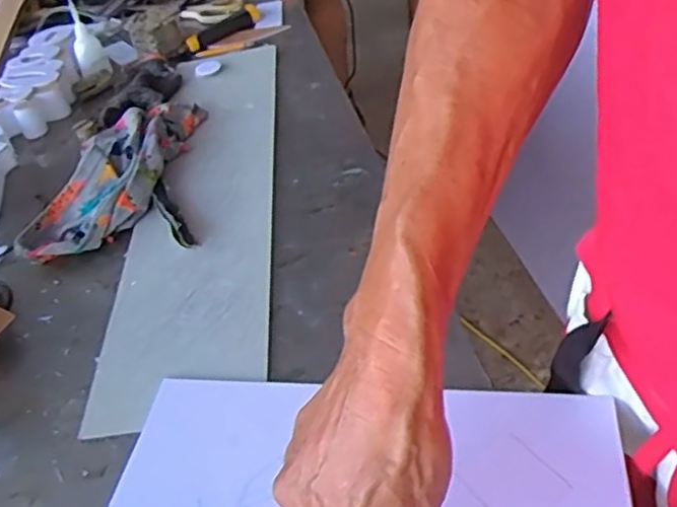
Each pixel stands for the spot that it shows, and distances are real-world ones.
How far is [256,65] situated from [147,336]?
0.475 metres

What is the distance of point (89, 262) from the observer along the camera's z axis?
65.8cm

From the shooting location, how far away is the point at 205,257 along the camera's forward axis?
24.61 inches

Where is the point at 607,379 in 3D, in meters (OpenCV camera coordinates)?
(0.166, 0.078, 0.442)

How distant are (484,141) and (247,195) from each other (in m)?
0.404

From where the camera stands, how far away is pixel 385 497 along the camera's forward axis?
11.85 inches

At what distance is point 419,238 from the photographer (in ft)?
1.000

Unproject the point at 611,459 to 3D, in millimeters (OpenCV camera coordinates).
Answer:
(161, 122, 420)

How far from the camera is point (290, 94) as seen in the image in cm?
83.3

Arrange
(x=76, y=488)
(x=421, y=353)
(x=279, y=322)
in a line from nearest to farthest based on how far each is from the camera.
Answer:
(x=421, y=353) < (x=76, y=488) < (x=279, y=322)

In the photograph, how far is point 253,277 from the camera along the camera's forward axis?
59.6 cm

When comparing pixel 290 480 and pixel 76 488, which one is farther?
pixel 76 488

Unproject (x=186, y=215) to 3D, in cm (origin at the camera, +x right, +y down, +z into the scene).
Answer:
(-14.6, -3.7, 66.1)

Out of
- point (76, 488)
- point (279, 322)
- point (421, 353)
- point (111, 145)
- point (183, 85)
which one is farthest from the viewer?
point (183, 85)

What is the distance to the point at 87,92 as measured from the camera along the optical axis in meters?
0.915

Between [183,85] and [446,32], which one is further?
[183,85]

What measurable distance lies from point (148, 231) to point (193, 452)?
26.9cm

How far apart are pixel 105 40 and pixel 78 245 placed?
555 millimetres

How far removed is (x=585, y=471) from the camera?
41.7 centimetres

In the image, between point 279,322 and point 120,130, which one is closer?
point 279,322

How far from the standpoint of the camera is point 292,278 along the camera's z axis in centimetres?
59.1

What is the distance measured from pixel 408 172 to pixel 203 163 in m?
0.464

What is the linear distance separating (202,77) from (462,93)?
2.111ft
